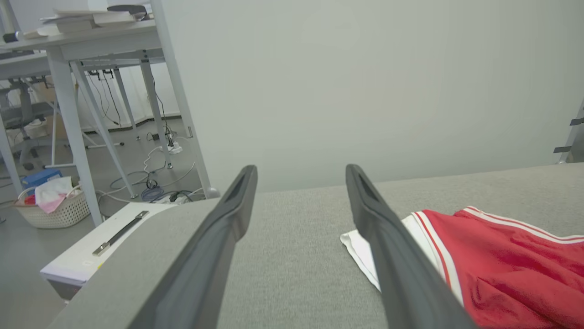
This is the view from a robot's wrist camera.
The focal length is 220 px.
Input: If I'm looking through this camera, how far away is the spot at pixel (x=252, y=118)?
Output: 64 cm
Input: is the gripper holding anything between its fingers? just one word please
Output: no
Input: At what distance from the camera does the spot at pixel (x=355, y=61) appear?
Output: 57 cm
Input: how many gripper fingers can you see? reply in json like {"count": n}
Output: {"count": 2}
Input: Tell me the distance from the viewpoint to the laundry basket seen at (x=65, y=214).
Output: 99 cm
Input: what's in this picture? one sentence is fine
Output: two grey gripper fingers reach over a grey fabric-like surface with a red and white piece of clothing on the right, a pale panel behind it, and a desk, cables and a basket in the background on the left.
